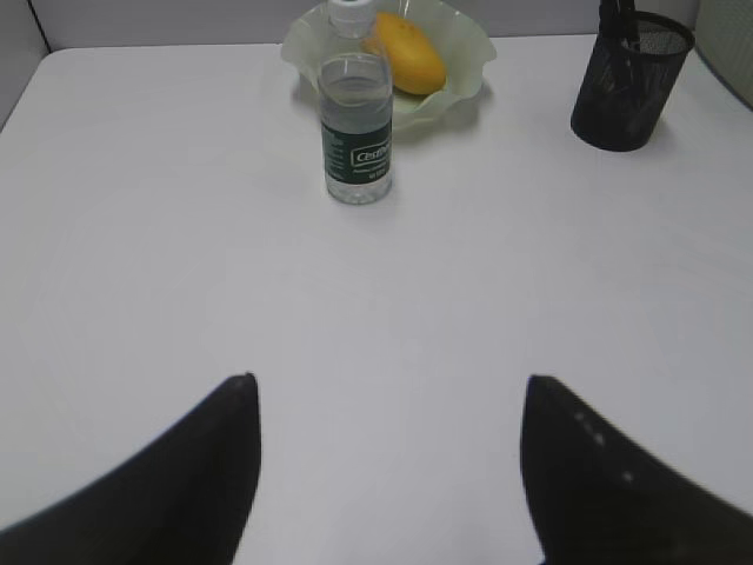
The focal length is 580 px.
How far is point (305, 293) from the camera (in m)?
0.439
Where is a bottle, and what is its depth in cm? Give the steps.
Position in the image: (354, 71)
Edge pixels: (319, 101), (392, 101)
Size in pixels = 392 − 319 = 73 px
True size ≈ 5.6 cm
Depth = focal length × true size / size in pixels = 580 × 5.6 / 73 = 44.5 cm
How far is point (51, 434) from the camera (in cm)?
36.2
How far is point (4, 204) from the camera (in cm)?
49.6
